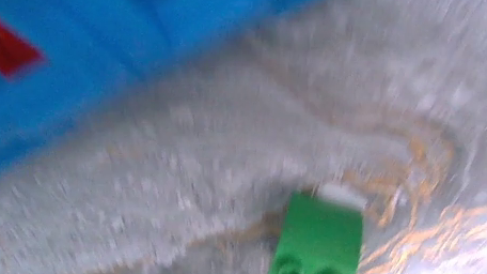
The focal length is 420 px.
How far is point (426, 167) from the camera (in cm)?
18.0
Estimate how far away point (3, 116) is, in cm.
12.1
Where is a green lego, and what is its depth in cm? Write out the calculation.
Location: (315, 264)
Edge pixels: (281, 237), (358, 261)
Size in pixels = sqrt((358 - 281)^2 + (261 - 237)^2) = 81 px
Actual size: about 3.0 cm
Depth = focal length * actual size / size in pixels = 420 * 3.0 / 81 = 15.6 cm
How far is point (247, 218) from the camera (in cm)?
18.3
